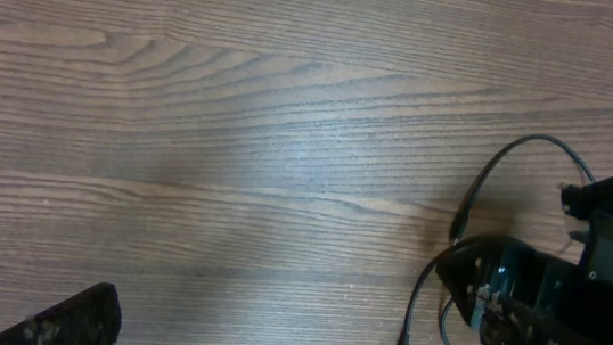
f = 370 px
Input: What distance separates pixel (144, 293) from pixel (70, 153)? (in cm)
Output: 13.5 cm
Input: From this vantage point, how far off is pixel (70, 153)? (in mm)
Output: 311 mm
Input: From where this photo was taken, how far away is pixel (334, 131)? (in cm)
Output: 34.6 cm
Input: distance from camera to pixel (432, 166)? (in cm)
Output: 36.2 cm
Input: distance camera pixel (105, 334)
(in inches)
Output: 3.5 in
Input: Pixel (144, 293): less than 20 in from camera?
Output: Yep
